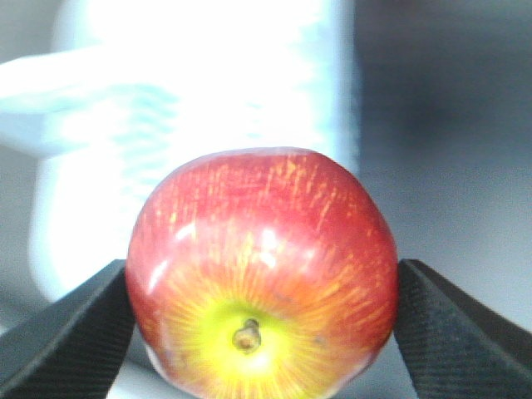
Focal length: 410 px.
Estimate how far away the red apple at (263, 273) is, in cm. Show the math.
Physical span ~ 7.1 cm
Edges: (125, 273), (396, 273)
Span in pixels = 396 - 125 = 271 px
Distance from the camera = focal length * physical span / span in pixels = 410 * 7.1 / 271 = 10.7 cm
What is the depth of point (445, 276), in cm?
33.6
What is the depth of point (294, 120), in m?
0.364
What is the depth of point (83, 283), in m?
0.100
